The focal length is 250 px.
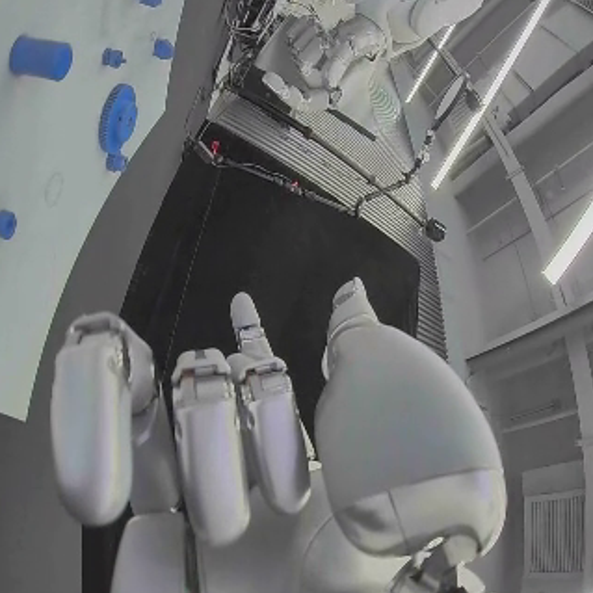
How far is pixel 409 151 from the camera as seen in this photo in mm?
2421

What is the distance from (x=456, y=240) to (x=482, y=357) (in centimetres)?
110.5

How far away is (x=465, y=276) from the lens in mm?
2202

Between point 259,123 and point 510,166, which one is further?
point 510,166

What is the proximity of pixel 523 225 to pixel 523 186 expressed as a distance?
0.562 metres

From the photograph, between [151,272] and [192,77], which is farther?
[151,272]

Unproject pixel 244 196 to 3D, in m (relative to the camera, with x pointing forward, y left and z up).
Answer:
(0.985, 0.214, 0.326)

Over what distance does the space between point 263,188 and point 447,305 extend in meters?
1.691

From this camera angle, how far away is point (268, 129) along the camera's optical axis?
4.154 ft

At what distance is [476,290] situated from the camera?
7.367ft

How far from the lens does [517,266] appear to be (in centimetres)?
206.1

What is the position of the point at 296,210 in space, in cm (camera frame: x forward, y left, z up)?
(108.5, 0.3, 30.2)

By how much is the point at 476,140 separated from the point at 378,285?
2.978 meters

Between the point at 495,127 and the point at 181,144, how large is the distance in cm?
308.8

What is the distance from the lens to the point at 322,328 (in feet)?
3.347

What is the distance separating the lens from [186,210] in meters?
0.871

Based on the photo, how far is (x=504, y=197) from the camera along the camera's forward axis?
2.258 m

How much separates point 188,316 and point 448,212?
2794mm

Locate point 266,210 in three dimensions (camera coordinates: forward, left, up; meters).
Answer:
(1.020, 0.125, 0.284)

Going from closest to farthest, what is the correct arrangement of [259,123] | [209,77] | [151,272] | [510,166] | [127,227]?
[127,227], [209,77], [151,272], [259,123], [510,166]

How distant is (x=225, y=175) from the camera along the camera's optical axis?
962 millimetres

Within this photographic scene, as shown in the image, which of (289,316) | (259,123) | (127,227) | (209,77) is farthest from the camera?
(259,123)

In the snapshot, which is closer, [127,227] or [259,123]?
[127,227]
